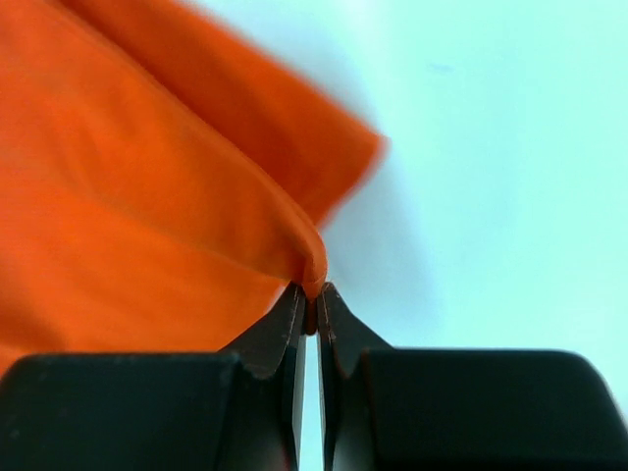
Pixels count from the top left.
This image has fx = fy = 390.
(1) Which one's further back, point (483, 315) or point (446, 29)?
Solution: point (483, 315)
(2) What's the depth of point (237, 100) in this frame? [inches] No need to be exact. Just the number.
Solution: 6
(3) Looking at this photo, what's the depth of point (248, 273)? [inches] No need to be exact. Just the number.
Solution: 7
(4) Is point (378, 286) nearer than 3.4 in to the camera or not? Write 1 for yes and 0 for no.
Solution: 0
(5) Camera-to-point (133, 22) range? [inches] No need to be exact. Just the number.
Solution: 5
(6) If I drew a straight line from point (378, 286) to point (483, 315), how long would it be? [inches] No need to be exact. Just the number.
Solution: 3
